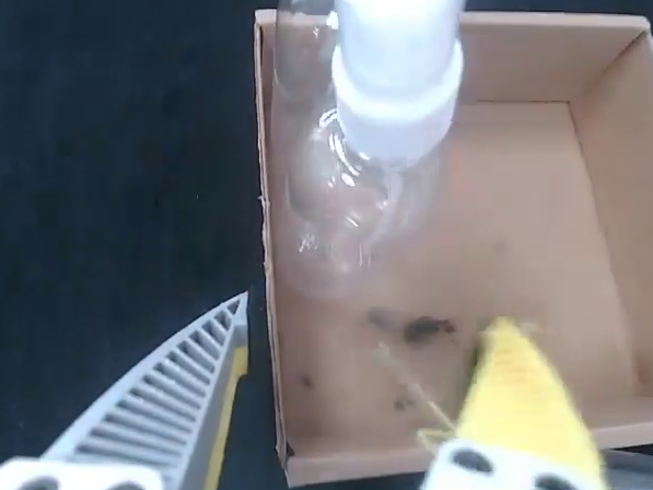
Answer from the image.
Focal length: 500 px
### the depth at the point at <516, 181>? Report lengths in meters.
It's 0.230 meters away.

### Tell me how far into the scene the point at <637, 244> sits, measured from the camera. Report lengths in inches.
It's roughly 8.2 inches from the lens.

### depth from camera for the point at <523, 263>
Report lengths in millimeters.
218 millimeters or so.

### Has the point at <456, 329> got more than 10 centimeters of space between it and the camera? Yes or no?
yes

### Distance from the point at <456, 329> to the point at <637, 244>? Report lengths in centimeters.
Roughly 8.2 centimeters in a straight line.

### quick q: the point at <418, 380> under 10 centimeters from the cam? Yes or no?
no

